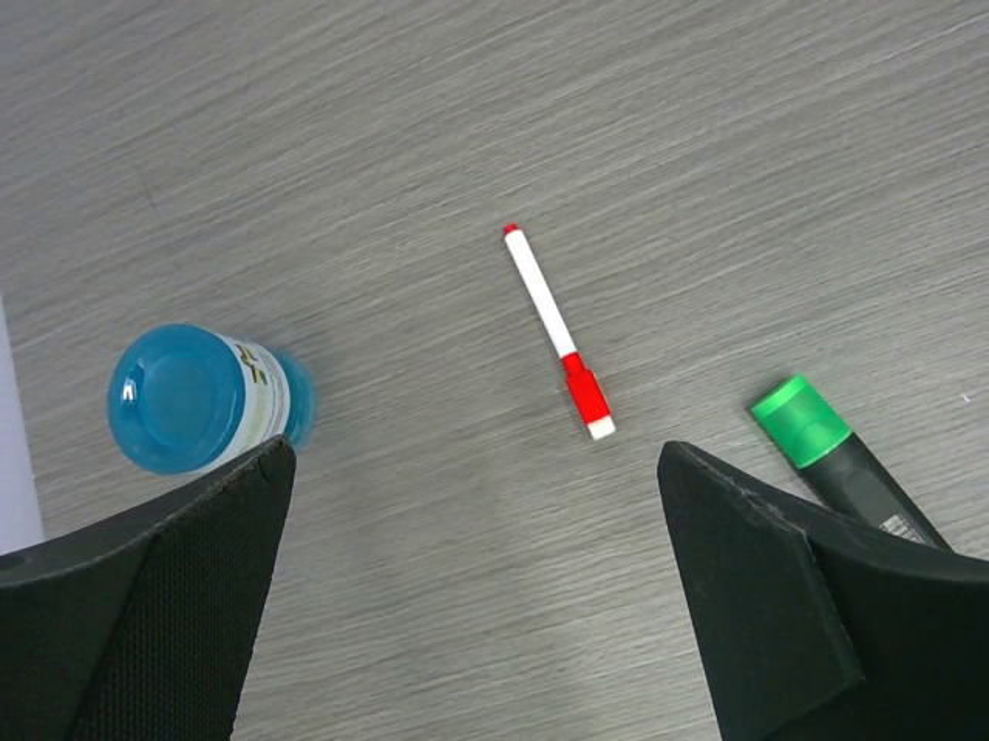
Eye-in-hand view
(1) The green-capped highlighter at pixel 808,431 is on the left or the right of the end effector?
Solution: Right.
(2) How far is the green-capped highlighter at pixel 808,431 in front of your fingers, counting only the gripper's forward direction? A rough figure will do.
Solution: Around 0.06 m.
